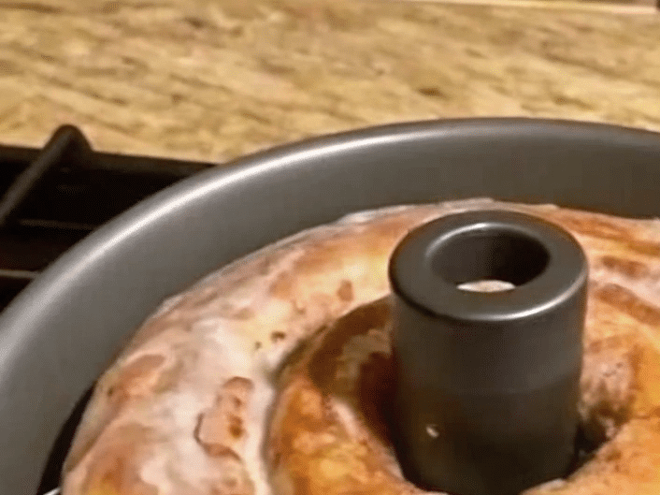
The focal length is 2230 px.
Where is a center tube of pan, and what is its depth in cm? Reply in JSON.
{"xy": [486, 354], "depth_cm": 55.2}
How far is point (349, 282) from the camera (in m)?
0.648
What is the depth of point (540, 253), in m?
0.569
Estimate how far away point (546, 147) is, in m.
0.704
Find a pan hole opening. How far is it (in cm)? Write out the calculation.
Position in the image: (489, 258)
Edges: (429, 259), (550, 256)
Apparent size = √((550 - 429)² + (259 - 256)²) = 121 px
True size ≈ 3.1 cm
Depth = focal length × true size / apparent size = 2230 × 3.1 / 121 = 57.1 cm
